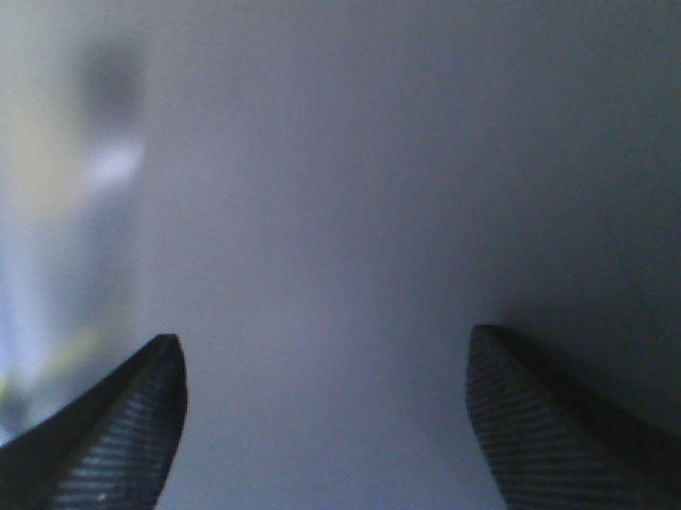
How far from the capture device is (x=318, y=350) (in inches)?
5.98

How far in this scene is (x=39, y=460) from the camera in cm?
7.0

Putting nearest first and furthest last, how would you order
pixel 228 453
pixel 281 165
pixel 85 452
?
pixel 85 452, pixel 281 165, pixel 228 453

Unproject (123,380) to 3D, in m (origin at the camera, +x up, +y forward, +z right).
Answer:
(-0.026, 0.094, -0.036)

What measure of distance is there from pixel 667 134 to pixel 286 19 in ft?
0.30

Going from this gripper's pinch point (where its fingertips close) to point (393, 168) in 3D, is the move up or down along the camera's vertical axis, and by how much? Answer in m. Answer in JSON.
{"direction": "up", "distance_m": 0.045}

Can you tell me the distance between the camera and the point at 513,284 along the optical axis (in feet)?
0.37

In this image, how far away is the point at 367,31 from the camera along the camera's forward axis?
0.12 meters

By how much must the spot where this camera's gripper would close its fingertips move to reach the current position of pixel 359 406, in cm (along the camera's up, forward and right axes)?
(-1.8, 2.5, 0.8)

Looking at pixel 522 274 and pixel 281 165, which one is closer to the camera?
pixel 522 274

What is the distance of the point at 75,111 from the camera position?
0.23 meters

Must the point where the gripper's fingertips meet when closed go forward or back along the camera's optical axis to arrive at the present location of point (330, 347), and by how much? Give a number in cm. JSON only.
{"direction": "forward", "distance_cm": 2.8}

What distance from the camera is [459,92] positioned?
111mm

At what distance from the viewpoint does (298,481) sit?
0.547 feet

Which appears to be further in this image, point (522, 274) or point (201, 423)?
point (201, 423)

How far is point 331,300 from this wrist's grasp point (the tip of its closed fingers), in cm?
2.7

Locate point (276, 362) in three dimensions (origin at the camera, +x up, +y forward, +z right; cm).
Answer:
(-4.1, 16.6, -1.6)

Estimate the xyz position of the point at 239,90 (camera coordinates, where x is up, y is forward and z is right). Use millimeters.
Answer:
(41, 153, -25)

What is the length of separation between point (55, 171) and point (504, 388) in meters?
0.22

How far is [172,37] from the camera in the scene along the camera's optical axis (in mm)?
169

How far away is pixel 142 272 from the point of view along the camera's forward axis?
0.695ft

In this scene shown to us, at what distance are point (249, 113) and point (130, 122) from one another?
0.07 m

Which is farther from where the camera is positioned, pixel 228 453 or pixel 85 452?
pixel 228 453

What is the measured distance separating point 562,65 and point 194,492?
0.637 ft

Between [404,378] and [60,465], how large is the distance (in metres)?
0.09

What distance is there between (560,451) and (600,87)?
0.207 ft

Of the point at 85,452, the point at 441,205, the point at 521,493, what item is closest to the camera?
the point at 85,452
